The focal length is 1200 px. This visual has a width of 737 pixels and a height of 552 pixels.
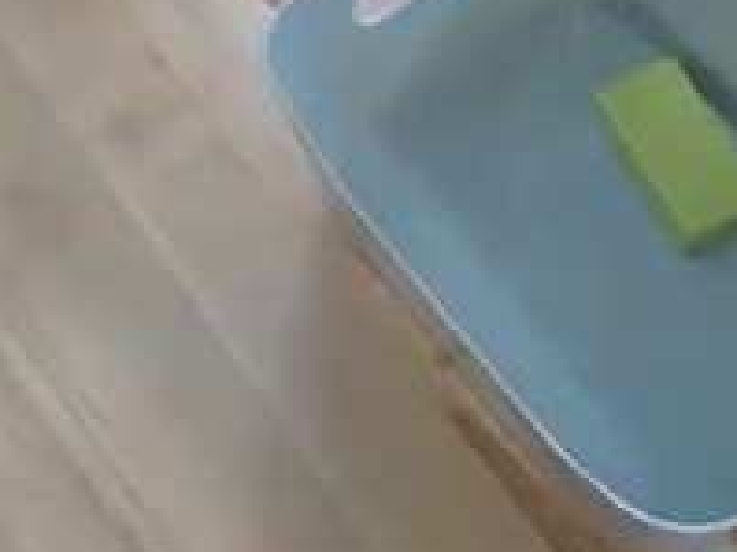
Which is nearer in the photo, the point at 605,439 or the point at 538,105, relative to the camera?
the point at 605,439

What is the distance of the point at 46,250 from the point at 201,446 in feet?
0.315

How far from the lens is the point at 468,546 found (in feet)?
1.205

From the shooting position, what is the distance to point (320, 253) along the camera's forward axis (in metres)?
0.416

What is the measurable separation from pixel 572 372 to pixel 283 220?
11.3 centimetres

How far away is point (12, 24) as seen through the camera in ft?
1.544

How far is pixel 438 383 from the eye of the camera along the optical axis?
39.1 cm

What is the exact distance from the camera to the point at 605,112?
412mm

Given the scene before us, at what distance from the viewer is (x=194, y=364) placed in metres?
0.402

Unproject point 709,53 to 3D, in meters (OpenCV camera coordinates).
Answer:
(0.112, -0.072, 0.411)

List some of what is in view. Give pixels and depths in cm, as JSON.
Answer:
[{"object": "white tray", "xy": [553, 264], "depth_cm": 40.3}]

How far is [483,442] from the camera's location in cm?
38.2

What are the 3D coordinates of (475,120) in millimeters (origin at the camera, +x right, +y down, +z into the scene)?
(37, -53, 429)

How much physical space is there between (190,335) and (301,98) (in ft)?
0.289

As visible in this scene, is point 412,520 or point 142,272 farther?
point 142,272

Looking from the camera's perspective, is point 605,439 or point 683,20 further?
point 683,20

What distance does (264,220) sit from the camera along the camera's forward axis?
0.423 meters

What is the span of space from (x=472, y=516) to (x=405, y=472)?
0.083 ft
